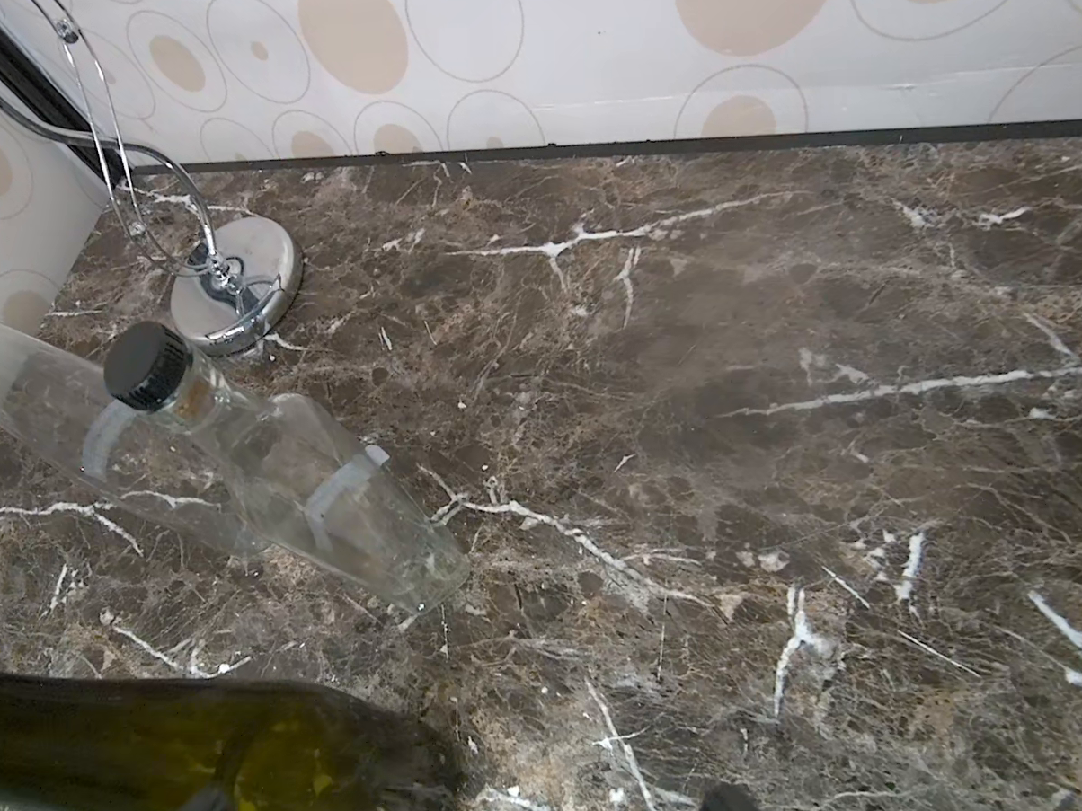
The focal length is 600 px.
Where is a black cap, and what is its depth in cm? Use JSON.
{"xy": [147, 362], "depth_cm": 20.2}
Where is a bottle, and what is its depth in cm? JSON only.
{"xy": [315, 497], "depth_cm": 27.0}
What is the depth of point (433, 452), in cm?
47.5
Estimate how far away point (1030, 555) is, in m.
0.328
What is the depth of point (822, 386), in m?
0.396
